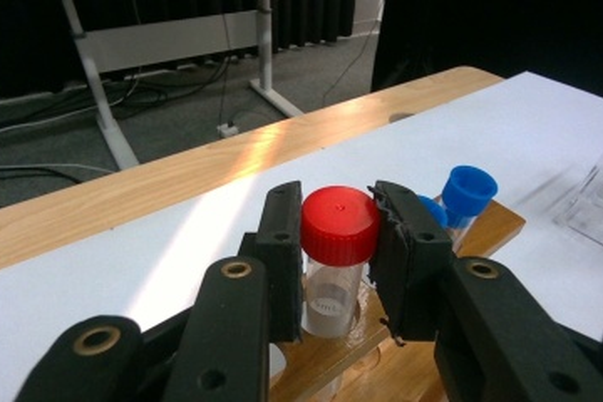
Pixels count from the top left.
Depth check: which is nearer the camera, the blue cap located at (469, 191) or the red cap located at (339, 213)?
red cap
